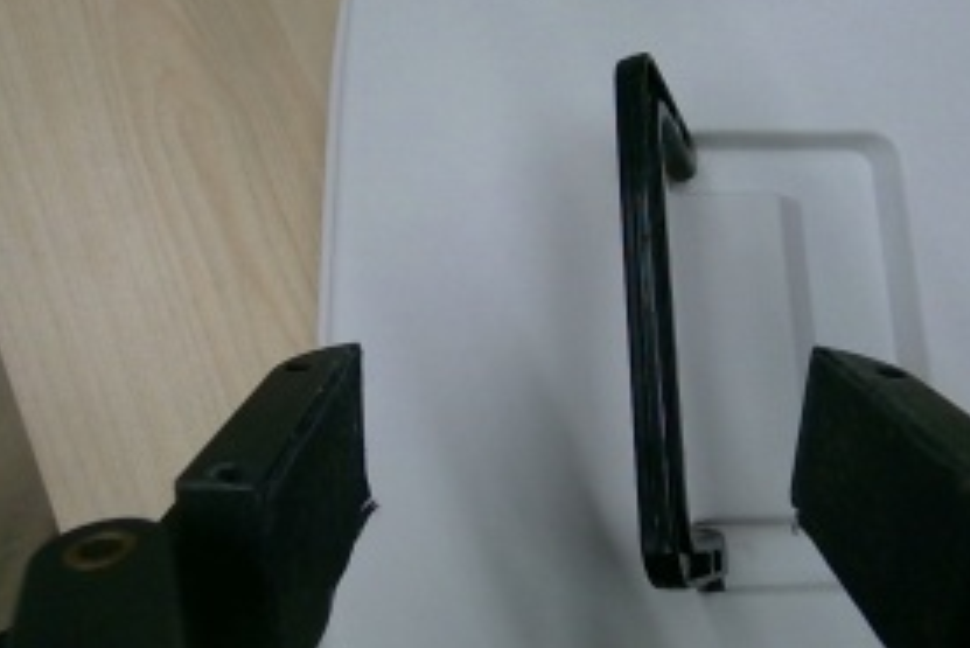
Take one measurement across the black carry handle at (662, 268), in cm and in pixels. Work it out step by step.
True size: about 10.3 cm
Endpoints: (647, 57), (685, 585)
Size in pixels = sqrt((685 - 647)^2 + (585 - 57)^2) = 529 px
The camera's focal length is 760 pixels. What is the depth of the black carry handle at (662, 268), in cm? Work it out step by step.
Depth = focal length * true size / size in pixels = 760 * 10.3 / 529 = 14.8 cm
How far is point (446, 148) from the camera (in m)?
0.20
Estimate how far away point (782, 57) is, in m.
0.20
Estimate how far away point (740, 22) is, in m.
0.21
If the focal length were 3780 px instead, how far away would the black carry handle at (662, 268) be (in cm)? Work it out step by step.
Depth = focal length * true size / size in pixels = 3780 * 10.3 / 529 = 73.6 cm
